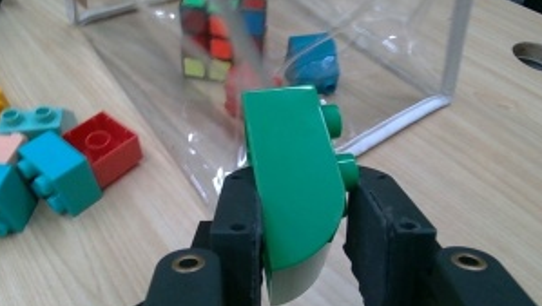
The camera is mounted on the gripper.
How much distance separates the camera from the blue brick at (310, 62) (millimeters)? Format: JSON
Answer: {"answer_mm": 298}
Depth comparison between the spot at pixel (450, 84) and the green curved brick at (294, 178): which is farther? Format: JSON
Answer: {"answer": "spot at pixel (450, 84)"}
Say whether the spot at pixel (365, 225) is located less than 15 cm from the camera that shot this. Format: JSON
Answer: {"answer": true}
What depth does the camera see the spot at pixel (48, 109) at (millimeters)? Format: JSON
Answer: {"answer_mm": 214}
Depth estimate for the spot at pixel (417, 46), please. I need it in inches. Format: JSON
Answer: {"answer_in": 13.8}
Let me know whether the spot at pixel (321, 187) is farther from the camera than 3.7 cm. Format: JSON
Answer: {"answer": true}
